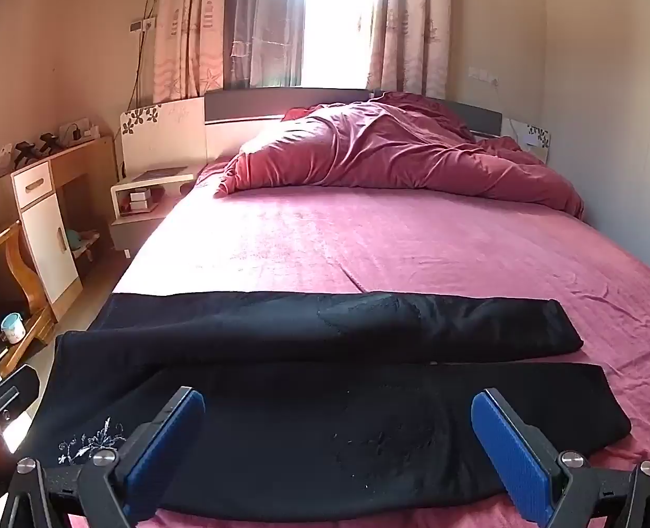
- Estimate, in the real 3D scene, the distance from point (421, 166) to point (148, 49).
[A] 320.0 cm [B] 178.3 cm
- [B]
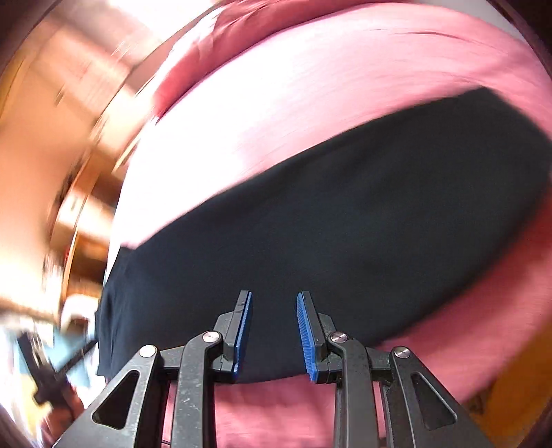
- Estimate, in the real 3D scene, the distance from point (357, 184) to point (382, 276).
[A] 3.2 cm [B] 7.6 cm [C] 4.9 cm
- [B]
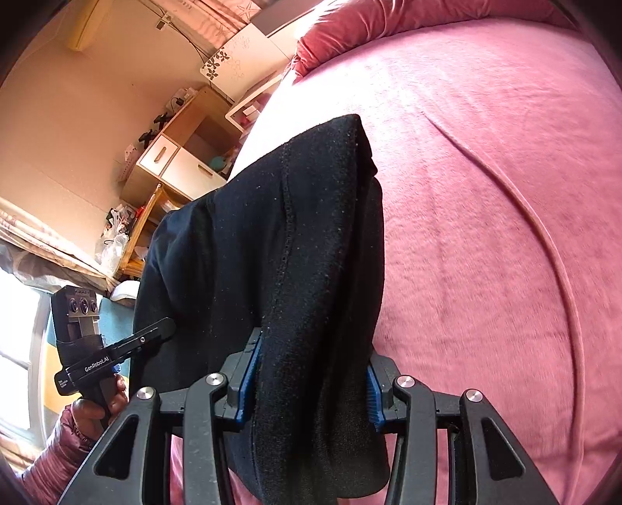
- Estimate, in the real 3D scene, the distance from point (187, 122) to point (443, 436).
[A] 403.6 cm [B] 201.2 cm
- [B]
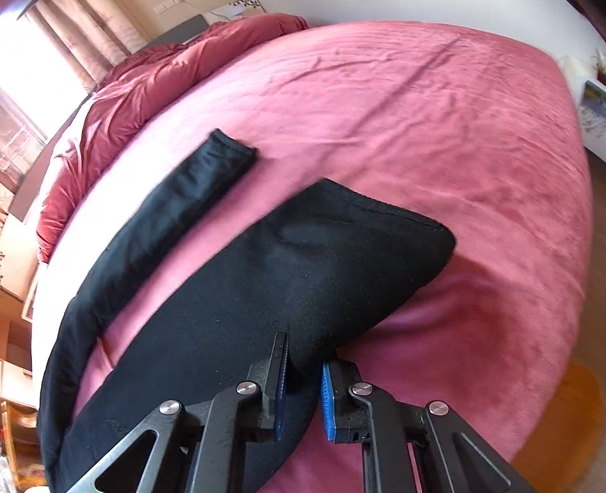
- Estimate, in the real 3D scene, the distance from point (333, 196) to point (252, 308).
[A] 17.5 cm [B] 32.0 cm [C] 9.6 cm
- [C]
